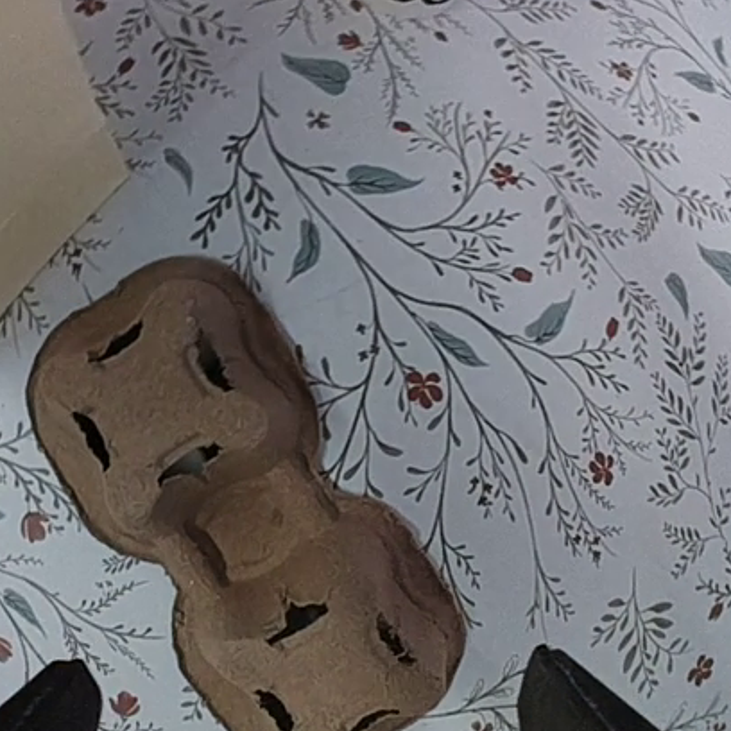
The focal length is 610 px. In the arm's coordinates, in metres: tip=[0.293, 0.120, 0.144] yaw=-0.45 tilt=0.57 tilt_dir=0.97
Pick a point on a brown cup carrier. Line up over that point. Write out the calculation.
Brown cup carrier: pixel (321, 635)
Spot straight below the gripper: (272, 565)
Error right in the image: about 0.014 m
Error up in the image: about -0.018 m
Image right, in the arm's axes = (cos(yaw), sin(yaw)) = (cos(-0.45), sin(-0.45)) = (0.900, -0.435)
Image up, in the arm's axes = (-sin(yaw), cos(yaw)) = (0.435, 0.900)
Move = error right * image right + error up * image up = 0.014 * (0.900, -0.435) + (-0.018) * (0.435, 0.900) = (0.005, -0.022) m
New position = tip + move = (0.293, 0.120) + (0.005, -0.022) = (0.298, 0.098) m
Length of the move = sqrt(0.005^2 + (-0.022)^2) = 0.023 m
Lined up before moving (within 0.02 m)? 0.023 >= 0.02, so no
